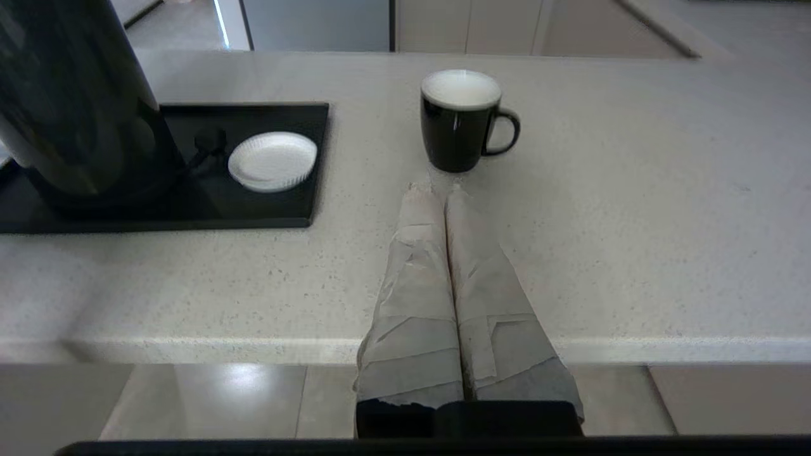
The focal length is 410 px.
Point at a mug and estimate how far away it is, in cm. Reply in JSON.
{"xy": [461, 120], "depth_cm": 42.4}
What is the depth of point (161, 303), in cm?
35.1
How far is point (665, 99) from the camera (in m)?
0.64
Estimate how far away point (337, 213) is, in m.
0.43
